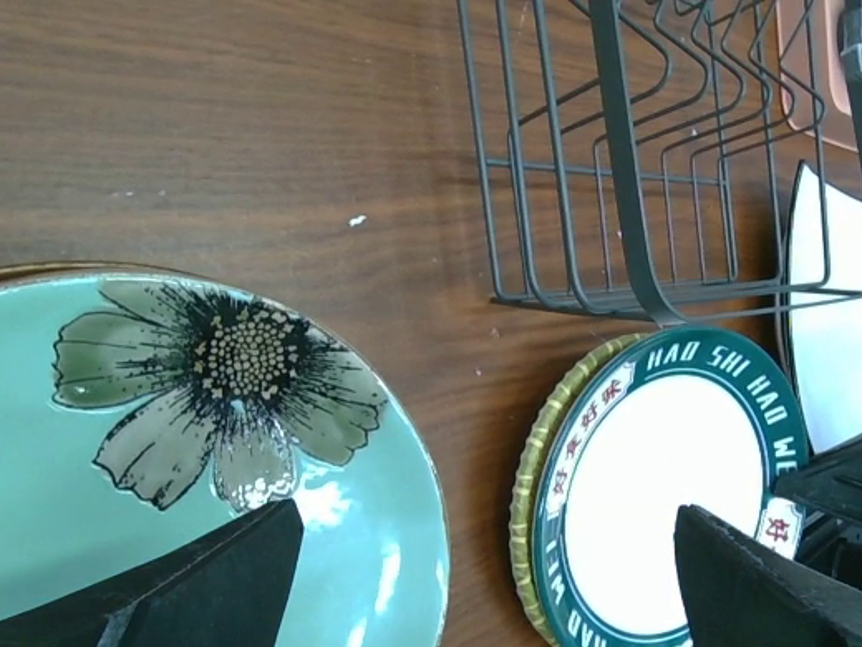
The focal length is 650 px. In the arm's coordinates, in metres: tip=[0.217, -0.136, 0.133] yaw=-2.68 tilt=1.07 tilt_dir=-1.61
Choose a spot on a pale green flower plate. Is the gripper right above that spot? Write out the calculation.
Pale green flower plate: at (227, 450)
Going straight down, the gripper lands at: (300, 480)
Gap right in the image ≈ -0.025 m
Gap up in the image ≈ 0.011 m
Image right, in the arm's axes = (cos(yaw), sin(yaw)) = (cos(-2.68), sin(-2.68)) = (-0.895, -0.445)
Image up, in the arm's axes = (-sin(yaw), cos(yaw)) = (0.445, -0.895)
Move = gap right × image right + gap up × image up = -0.025 × (-0.895, -0.445) + 0.011 × (0.445, -0.895) = (0.027, 0.001) m
Goal = tip + move = (0.217, -0.136) + (0.027, 0.001) = (0.244, -0.135) m
Length of the move = √(0.027² + 0.001²) = 0.027 m
Lined up (within 0.02 m)? 0.027 ≥ 0.02, so no
